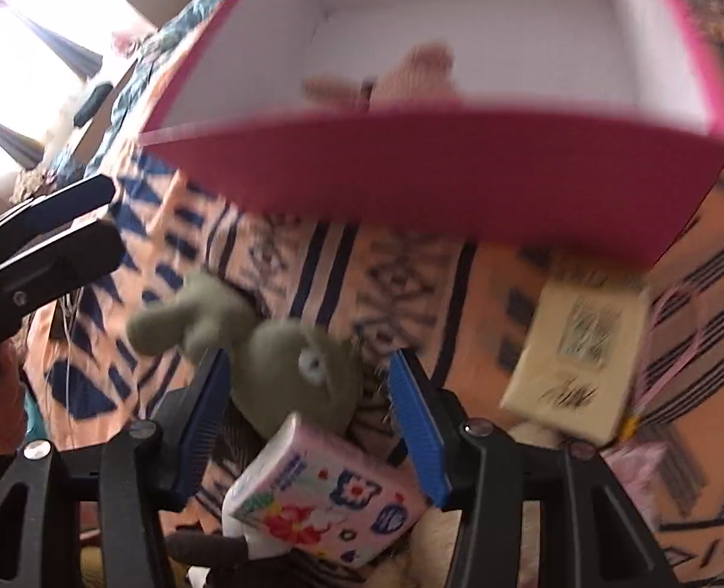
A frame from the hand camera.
Query: distance from camera to pixel (309, 253)? A rough figure will do.
Result: 23cm.
Query: I want the depth gap: how far behind pixel (300, 132) is pixel (461, 31)? A rough figure will do.
Result: 11cm.
Query: Give me the depth of pixel (7, 164). A rough figure will do.
Result: 130cm.
Query: Could you estimate how far pixel (56, 56) is from the camera? A rough figure will do.
Result: 132cm.
